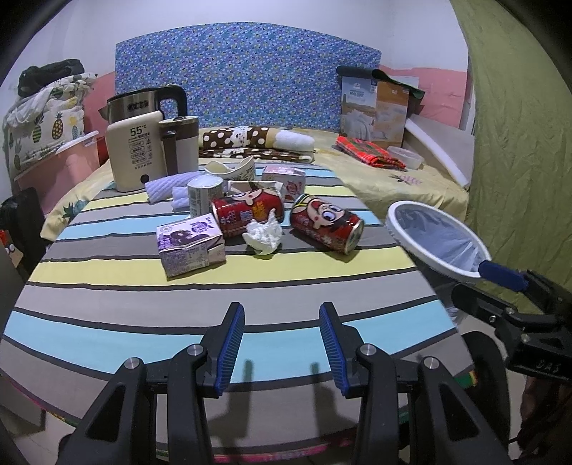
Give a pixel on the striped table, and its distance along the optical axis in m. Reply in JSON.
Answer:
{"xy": [107, 271], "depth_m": 0.205}

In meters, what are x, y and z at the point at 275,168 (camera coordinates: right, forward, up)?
(-0.014, 0.351, 0.138)

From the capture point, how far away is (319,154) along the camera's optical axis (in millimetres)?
942

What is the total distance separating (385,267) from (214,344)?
237 mm

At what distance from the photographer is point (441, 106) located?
0.914 meters

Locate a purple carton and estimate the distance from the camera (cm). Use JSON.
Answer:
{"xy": [191, 245], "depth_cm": 20.9}

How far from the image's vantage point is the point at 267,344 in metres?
0.170

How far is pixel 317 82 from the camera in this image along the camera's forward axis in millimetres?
1232

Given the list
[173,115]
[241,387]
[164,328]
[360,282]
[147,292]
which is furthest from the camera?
[173,115]

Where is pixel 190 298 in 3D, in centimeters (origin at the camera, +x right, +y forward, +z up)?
(-9.1, 19.8, -4.6)

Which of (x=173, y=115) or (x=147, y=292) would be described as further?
(x=173, y=115)

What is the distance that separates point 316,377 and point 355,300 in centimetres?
9.4

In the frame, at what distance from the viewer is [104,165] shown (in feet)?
2.520

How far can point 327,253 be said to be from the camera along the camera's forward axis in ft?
0.884

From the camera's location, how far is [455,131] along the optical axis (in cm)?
83.5

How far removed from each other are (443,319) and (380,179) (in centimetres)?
70.6

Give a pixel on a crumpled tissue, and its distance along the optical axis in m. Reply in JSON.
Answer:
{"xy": [262, 233], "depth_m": 0.244}

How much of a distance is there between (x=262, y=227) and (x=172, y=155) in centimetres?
25.8

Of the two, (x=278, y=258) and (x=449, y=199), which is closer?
(x=278, y=258)

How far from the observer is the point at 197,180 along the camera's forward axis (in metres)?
0.276
